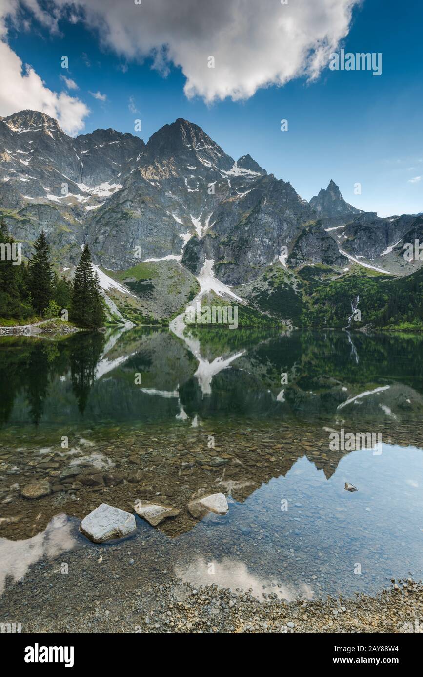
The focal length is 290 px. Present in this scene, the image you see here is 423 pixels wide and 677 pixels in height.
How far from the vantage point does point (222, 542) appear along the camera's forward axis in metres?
10.2

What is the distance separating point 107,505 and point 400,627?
9583mm

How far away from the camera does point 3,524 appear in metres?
10.4

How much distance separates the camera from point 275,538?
10516mm

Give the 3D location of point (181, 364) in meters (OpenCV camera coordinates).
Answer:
(-5.84, 5.04, 55.91)

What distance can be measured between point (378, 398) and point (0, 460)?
36278 millimetres

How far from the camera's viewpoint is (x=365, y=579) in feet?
29.4

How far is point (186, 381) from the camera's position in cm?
4053

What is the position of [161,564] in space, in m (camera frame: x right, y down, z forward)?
(-1.57, 7.10, 9.07)

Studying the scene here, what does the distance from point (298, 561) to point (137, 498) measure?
6.86 m

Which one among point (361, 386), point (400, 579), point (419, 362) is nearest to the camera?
point (400, 579)

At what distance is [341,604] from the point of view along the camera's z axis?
26.0 feet

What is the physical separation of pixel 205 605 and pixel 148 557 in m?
2.55

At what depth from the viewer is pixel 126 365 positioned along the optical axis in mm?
50000

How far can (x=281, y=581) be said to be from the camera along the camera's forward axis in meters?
8.66

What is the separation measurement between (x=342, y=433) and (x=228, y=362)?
39.9 meters

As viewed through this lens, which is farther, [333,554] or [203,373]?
[203,373]

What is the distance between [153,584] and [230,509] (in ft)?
15.2

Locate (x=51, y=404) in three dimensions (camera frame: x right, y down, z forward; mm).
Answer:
(-14349, 5884, 25969)

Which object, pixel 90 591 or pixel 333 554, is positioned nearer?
pixel 90 591

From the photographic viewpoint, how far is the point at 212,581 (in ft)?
27.9
